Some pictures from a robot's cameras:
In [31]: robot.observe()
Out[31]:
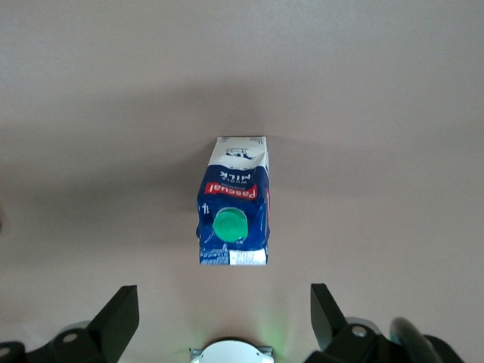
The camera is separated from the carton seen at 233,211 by 11.1 in.
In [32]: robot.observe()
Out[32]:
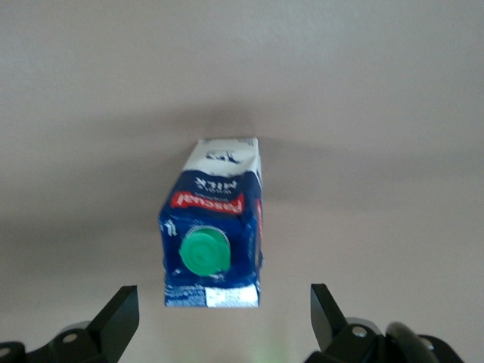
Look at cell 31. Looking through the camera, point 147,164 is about 18.8 in away.
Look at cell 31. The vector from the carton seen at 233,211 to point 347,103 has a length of 10.3 in.
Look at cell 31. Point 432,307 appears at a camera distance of 23.2 in.
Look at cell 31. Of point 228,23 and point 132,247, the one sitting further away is point 132,247.
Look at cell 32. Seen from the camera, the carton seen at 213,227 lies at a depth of 8.0 in.
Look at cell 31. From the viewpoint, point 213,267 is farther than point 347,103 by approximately 5.3 in.
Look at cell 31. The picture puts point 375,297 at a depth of 22.9 in.
